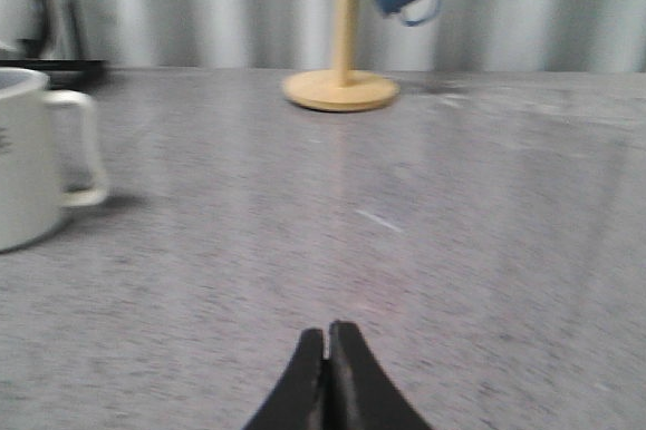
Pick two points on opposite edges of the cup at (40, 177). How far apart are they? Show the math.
True span ≈ 10.1 cm
Opposite edges: (40, 72), (40, 236)
Span in the image = 236 − 72 = 164 px
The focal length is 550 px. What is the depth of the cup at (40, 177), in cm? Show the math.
Depth = focal length × true span ÷ span in the image = 550 × 10.1 ÷ 164 = 33.9 cm
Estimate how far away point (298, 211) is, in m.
0.38
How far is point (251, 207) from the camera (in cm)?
38.7
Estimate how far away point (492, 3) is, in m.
0.71
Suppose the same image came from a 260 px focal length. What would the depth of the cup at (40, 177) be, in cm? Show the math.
Depth = focal length × true span ÷ span in the image = 260 × 10.1 ÷ 164 = 16.0 cm
